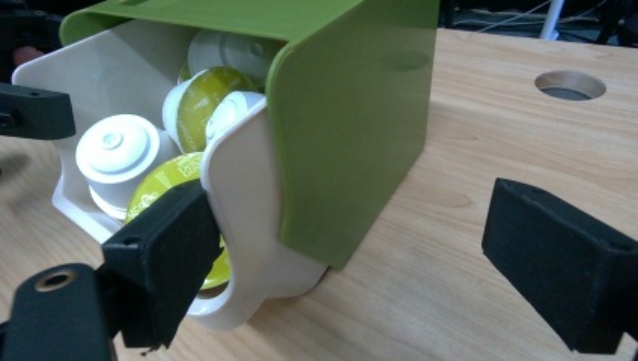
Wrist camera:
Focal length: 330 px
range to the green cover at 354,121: 0.14 meters
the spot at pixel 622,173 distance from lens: 0.20 meters
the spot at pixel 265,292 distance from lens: 0.13 meters
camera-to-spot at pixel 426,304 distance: 0.16 meters
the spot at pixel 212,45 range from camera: 0.18 meters
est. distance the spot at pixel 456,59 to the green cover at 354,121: 0.25 meters
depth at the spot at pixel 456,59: 0.33 meters
